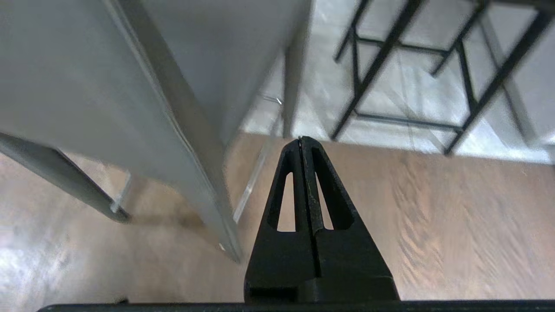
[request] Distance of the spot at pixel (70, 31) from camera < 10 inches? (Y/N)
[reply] Y
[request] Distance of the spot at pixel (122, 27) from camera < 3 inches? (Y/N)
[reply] N
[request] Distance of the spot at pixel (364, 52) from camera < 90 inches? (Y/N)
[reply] Y
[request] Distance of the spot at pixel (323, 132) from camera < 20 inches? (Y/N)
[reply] N
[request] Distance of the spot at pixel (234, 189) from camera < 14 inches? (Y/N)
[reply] N
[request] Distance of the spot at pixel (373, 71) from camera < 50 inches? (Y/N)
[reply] Y
